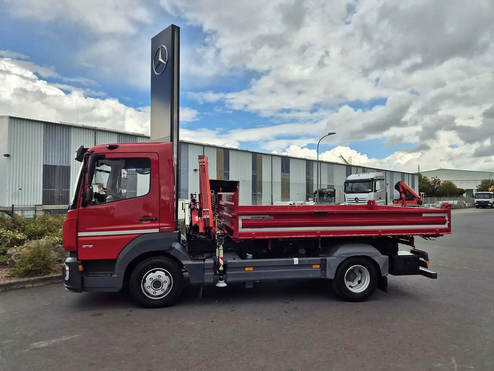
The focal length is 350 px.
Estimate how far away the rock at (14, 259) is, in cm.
757.0
